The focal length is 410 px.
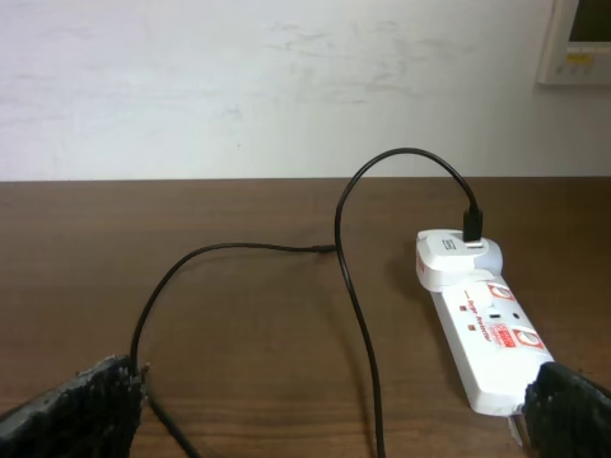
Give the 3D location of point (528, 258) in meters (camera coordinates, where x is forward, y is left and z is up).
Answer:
(0.425, -0.241, -0.032)

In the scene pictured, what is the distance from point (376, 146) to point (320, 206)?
137 mm

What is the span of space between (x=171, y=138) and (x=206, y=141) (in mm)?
49

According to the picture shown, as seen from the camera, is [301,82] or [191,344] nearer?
[191,344]

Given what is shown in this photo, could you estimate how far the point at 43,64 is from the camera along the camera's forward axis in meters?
0.552

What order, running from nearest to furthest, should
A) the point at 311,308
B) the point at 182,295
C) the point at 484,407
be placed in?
the point at 484,407 → the point at 311,308 → the point at 182,295

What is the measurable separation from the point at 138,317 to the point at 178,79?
33.3 centimetres

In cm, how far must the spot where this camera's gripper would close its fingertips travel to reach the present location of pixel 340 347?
24.0

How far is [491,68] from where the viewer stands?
541 mm

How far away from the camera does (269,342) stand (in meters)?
0.335

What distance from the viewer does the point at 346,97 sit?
0.565 m

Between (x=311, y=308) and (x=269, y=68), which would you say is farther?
(x=269, y=68)

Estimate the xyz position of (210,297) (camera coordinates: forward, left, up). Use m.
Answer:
(0.389, 0.086, -0.063)

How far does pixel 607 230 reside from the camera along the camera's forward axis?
472 millimetres

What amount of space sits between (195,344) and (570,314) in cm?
32.3

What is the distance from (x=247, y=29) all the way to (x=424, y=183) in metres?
0.317

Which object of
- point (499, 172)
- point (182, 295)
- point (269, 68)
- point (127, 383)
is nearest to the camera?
point (127, 383)

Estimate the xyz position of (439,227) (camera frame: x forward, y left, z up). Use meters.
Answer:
(0.487, -0.163, 0.002)

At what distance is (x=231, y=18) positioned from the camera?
52.0cm

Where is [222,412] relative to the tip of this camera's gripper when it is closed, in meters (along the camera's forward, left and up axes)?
(0.187, 0.063, -0.089)

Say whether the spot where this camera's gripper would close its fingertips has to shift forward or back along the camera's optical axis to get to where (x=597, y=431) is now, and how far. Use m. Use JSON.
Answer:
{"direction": "back", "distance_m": 0.027}

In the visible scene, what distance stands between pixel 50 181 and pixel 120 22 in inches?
10.14

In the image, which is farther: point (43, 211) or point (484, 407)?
point (43, 211)

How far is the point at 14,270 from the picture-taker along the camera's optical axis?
0.438 metres

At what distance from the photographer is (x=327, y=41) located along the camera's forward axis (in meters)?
0.530

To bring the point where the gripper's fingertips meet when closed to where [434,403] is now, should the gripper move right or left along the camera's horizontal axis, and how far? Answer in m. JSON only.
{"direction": "right", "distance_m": 0.082}

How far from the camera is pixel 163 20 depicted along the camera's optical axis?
523 mm
